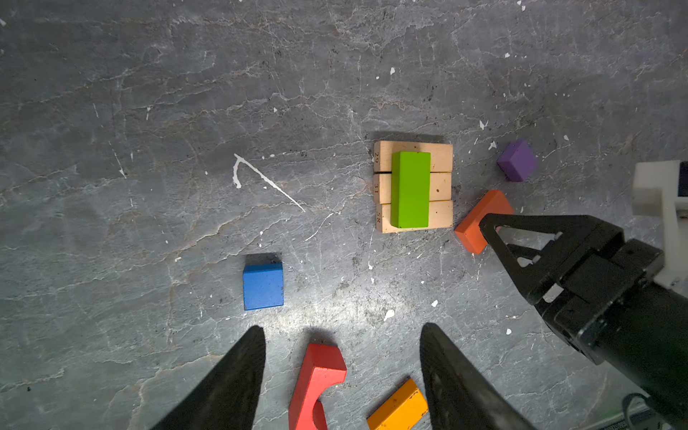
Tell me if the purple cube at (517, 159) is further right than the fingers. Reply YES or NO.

YES.

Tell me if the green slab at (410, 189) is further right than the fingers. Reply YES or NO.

YES.

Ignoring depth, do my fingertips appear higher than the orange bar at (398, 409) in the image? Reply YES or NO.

YES.

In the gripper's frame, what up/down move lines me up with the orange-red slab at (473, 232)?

Down: 4.4 cm.

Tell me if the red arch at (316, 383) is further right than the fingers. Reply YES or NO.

NO.

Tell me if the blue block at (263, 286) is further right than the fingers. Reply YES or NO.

NO.

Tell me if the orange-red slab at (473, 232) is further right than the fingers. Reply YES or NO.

YES.

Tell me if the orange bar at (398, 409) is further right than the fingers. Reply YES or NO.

YES.

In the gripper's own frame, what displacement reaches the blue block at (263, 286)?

Left: 6.1 cm, then down: 5.1 cm, then forward: 8.1 cm.

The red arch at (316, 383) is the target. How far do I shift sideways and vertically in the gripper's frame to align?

Left: 2.1 cm, then down: 11.7 cm.

